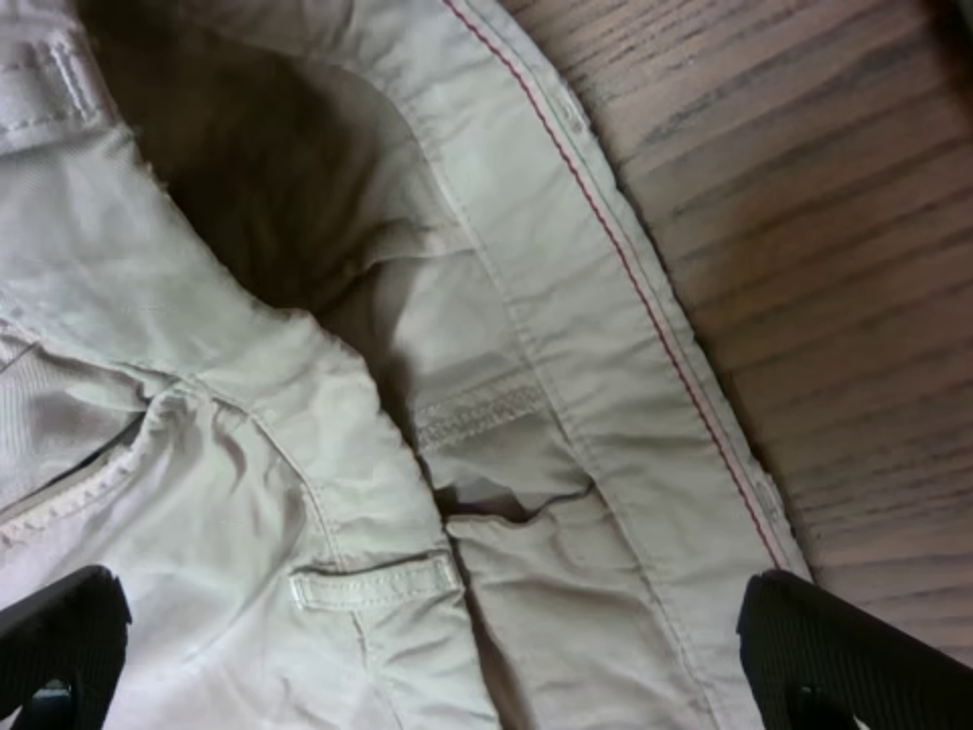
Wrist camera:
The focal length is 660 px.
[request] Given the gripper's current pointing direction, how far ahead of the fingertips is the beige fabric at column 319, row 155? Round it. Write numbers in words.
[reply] Eleven centimetres
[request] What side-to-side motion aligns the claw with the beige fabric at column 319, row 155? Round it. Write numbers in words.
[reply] Three centimetres left
